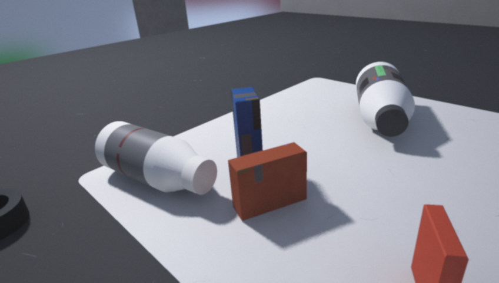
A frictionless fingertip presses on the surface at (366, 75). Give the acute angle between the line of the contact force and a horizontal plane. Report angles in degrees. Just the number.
46

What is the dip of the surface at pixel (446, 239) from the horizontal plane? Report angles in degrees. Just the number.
0

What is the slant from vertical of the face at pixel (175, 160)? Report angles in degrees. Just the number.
49

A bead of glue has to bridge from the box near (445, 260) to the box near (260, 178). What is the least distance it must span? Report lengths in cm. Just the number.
9.3

